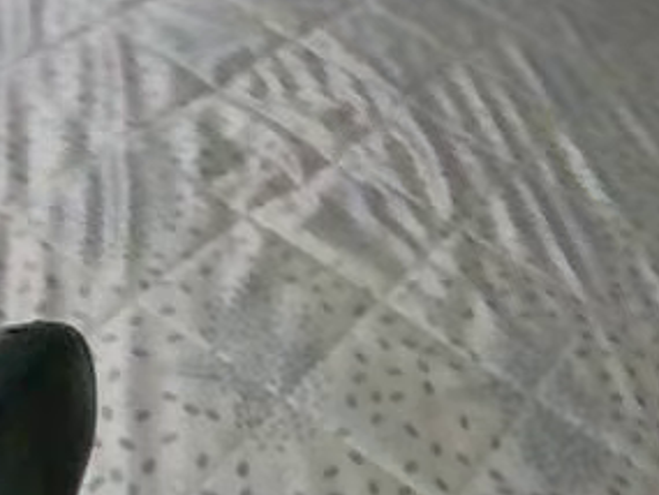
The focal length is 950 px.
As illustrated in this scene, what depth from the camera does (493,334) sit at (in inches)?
21.05

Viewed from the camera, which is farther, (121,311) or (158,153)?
(158,153)

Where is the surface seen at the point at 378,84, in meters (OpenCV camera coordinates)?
(0.035, -0.117, 0.689)

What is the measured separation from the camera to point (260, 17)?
710 millimetres

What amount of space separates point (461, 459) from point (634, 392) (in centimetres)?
13.0

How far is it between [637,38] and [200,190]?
1.610 feet

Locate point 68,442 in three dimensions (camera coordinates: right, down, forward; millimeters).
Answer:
(-26, 20, 94)

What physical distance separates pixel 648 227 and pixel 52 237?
398mm

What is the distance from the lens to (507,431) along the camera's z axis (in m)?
0.49

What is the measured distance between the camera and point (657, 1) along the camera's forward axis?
93.2 cm

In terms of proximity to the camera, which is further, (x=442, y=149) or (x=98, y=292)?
(x=442, y=149)

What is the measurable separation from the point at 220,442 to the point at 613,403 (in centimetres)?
22.7

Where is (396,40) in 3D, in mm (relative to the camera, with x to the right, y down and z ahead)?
(52, -159, 739)

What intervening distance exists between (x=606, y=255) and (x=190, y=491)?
0.34m

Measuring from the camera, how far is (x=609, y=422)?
51.0 cm

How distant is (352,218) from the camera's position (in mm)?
574

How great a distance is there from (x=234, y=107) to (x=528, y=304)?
22.9cm

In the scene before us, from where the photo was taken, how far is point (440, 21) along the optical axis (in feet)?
2.55

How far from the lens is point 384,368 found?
0.49m

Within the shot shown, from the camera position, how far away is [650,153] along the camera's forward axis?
2.376 feet

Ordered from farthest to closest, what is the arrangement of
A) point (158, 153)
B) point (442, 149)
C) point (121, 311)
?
1. point (442, 149)
2. point (158, 153)
3. point (121, 311)

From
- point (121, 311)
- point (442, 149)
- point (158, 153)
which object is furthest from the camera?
point (442, 149)
